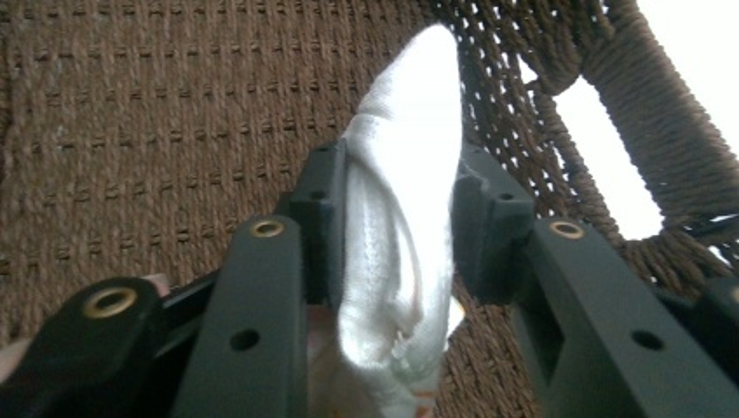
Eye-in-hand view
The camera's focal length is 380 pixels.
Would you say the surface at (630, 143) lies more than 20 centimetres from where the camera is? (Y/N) N
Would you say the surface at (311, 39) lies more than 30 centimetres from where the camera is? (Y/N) N
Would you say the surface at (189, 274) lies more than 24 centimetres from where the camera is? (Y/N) N
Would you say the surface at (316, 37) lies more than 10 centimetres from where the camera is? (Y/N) Y
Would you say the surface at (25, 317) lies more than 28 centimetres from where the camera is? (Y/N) N
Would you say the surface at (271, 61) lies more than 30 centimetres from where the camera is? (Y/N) N
